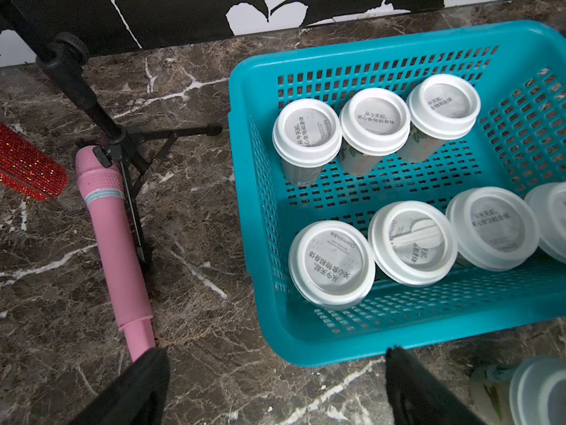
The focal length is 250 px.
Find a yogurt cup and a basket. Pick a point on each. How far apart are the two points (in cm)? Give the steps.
Yogurt cup: at (306, 129), depth ≈ 25.9 cm
Basket: at (554, 129), depth ≈ 26.4 cm
Difference in the image plane ≈ 26.4 cm
Depth difference = 26.4 - 25.9 = 0.5 cm
Total distance = sqrt(difference in the image plane^2 + depth difference^2) = sqrt(26.4^2 + 0.5^2) = 26.4 cm
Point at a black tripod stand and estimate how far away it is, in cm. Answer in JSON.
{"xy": [63, 56], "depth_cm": 18.1}
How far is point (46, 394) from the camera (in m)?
0.242
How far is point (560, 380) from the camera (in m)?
0.178
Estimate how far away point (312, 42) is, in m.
0.408
